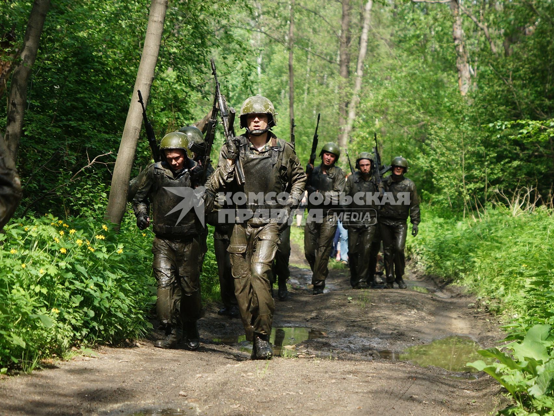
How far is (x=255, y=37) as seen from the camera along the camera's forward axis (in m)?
56.6

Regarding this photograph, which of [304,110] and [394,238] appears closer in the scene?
[394,238]

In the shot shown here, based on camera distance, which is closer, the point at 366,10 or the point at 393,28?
the point at 366,10

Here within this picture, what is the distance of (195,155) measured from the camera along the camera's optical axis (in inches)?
316

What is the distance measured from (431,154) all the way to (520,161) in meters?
2.82

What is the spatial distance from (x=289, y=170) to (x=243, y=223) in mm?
748

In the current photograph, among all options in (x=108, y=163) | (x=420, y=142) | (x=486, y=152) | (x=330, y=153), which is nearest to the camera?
(x=108, y=163)

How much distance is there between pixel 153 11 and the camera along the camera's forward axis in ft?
25.9

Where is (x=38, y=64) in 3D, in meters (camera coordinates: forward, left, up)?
(10.59, 4.06, 2.45)

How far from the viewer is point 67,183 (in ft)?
29.6

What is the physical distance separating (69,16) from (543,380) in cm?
958

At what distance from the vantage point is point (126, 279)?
21.6 feet

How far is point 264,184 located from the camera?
6432mm

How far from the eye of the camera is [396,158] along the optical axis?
12.3 m

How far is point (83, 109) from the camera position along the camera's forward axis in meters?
11.3

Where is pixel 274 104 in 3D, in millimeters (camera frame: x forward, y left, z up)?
(50945, 186, 8526)

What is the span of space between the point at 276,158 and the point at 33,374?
3.12 m

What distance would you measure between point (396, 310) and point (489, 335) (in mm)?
1787

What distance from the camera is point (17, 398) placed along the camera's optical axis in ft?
13.5

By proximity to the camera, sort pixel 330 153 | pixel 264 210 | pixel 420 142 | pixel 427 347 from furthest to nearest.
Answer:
pixel 420 142 → pixel 330 153 → pixel 427 347 → pixel 264 210

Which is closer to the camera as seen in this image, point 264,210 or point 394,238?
point 264,210

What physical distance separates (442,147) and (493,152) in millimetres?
1672

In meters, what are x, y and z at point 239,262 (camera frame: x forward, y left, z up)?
(6.38, 0.39, -0.56)
